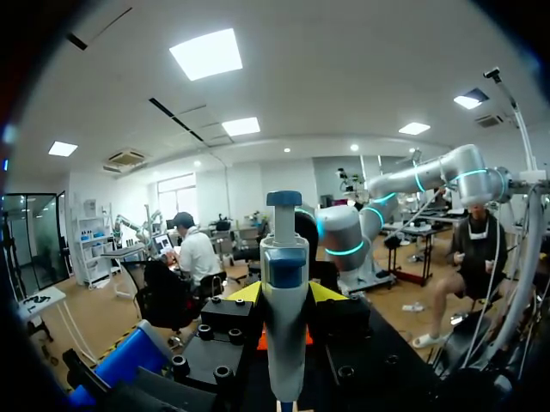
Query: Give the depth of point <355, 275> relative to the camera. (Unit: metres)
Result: 2.33
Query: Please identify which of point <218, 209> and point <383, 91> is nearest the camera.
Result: point <383, 91>
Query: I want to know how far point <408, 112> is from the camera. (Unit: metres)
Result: 2.31
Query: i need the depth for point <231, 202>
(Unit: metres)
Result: 5.04
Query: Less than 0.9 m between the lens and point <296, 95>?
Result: no
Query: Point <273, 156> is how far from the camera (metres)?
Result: 4.84
